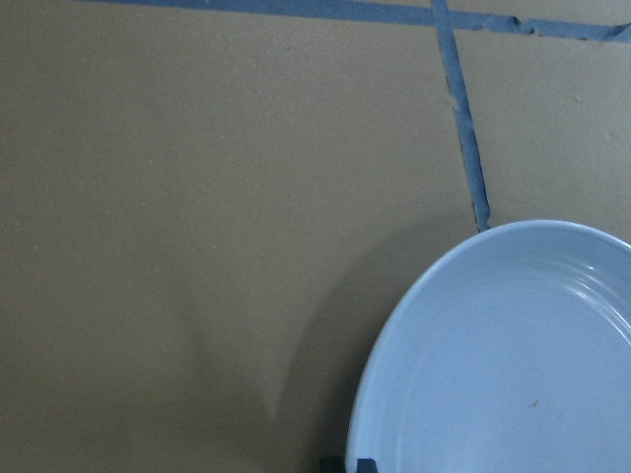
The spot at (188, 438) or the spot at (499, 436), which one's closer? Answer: The spot at (188, 438)
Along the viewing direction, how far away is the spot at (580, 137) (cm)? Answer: 25.0 centimeters
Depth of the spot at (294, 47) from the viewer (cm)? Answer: 20.0 centimeters
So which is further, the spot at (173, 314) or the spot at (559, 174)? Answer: The spot at (559, 174)
